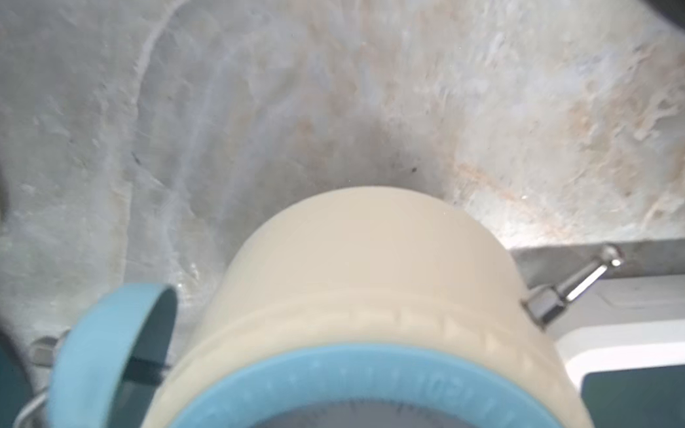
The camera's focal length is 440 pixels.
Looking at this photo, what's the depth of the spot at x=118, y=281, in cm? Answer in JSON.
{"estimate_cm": 14.7}
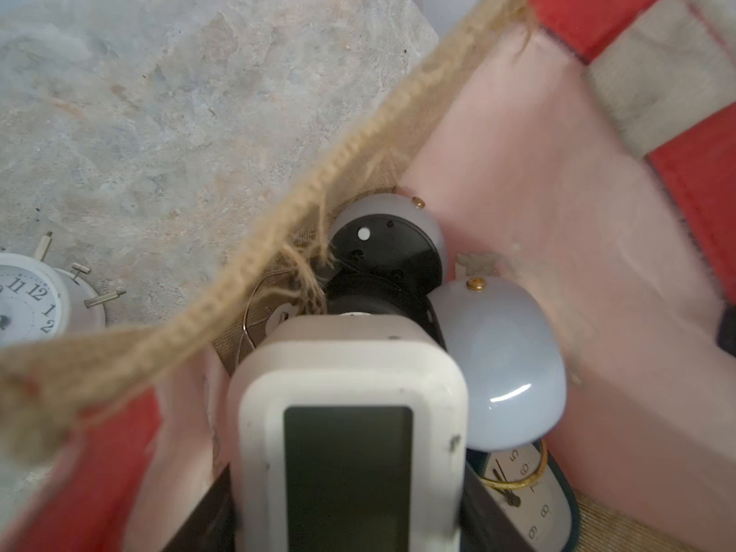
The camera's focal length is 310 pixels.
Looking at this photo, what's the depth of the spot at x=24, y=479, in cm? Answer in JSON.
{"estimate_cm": 20.1}
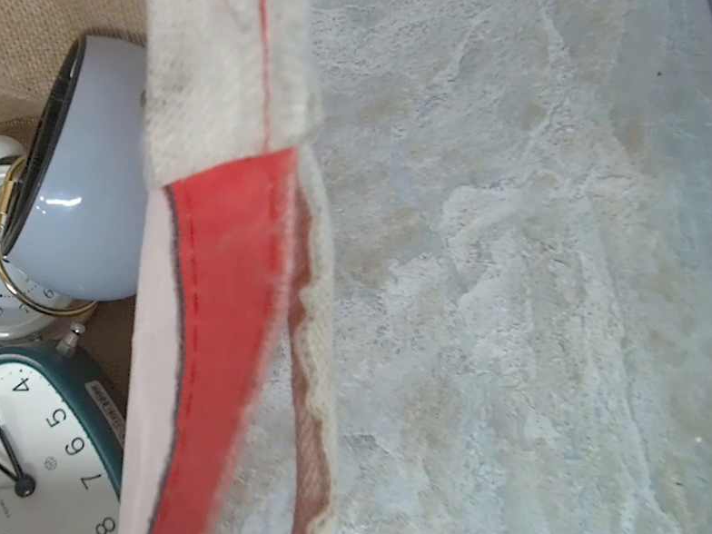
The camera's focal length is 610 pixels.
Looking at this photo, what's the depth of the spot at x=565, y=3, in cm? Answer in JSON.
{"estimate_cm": 39.1}
